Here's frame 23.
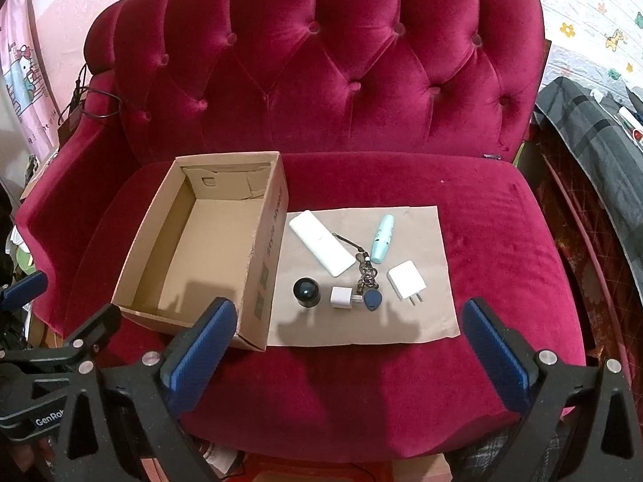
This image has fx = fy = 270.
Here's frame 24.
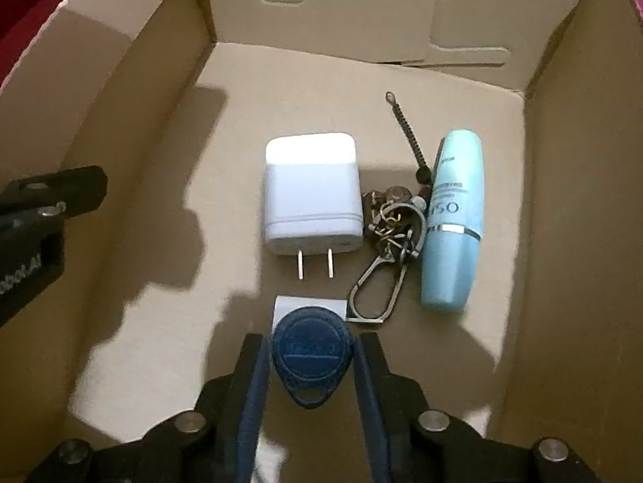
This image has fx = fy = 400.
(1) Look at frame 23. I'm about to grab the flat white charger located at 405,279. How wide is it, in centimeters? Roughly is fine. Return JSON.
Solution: {"estimate_cm": 5}
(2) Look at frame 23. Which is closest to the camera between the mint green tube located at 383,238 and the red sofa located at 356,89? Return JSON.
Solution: {"estimate": "mint green tube"}
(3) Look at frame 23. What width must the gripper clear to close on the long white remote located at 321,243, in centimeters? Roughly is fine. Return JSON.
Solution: {"estimate_cm": 5}
